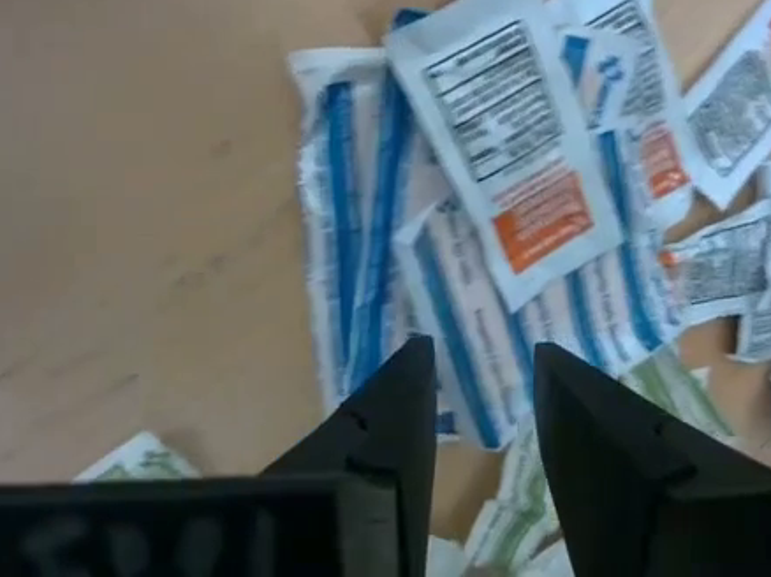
[request] If the image is given a quarter turn clockwise, would the orange-labelled packet at [506, 111] end up above or below the blue-striped packet at [349, 208]?
[reply] Below
[request] With the camera looking straight north, which compass direction, west or east, leads from the orange-labelled packet at [506, 111] toward the blue-striped packet at [349, 208]?
[reply] West
[request] In a coordinate system for this image where y increases upward, would the orange-labelled packet at [506, 111] get a higher y value than the blue-striped packet at [349, 208]?
[reply] Yes
